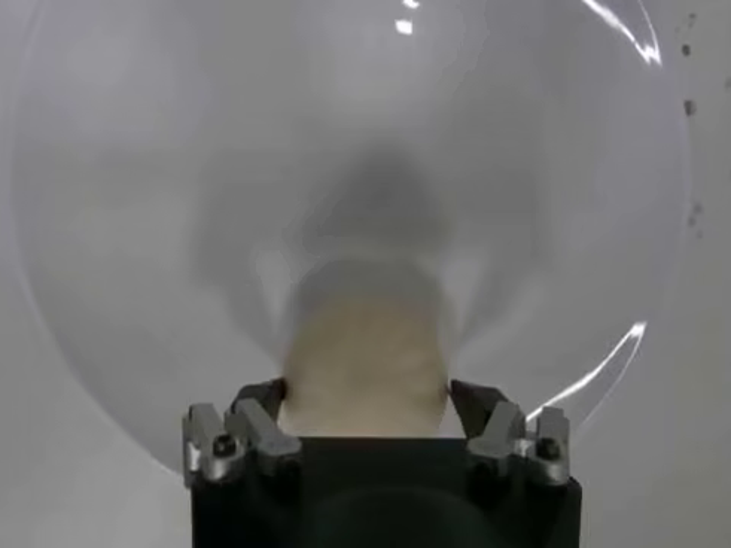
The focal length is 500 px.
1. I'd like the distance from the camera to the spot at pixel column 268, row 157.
About 23.5 cm.
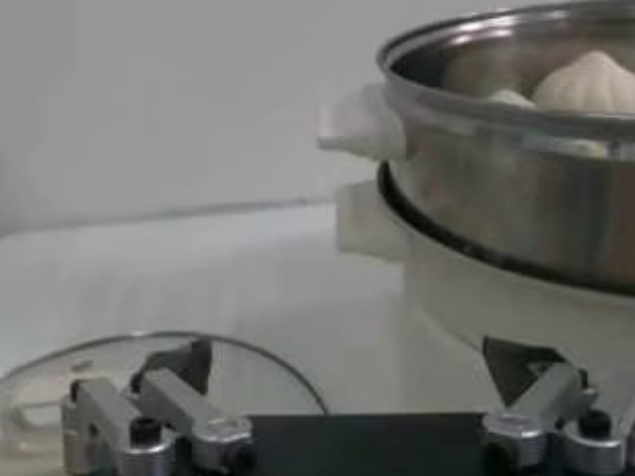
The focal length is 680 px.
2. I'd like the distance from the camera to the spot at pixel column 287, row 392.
About 46.3 cm.
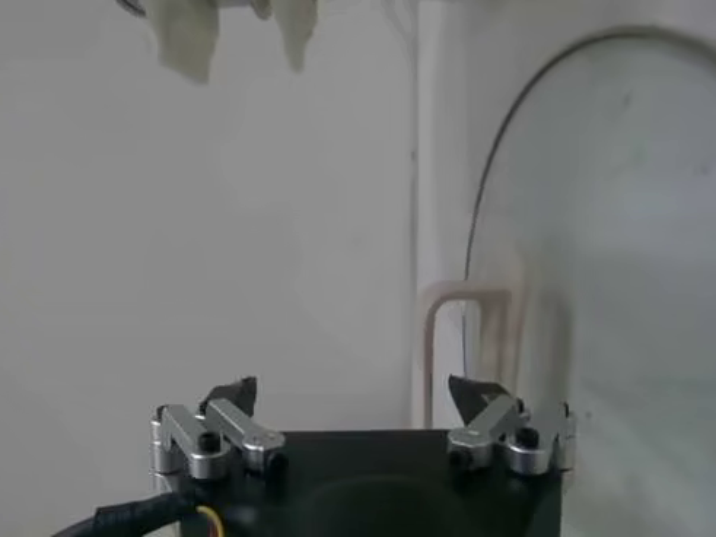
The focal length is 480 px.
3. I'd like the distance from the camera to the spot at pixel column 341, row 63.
About 57.7 cm.
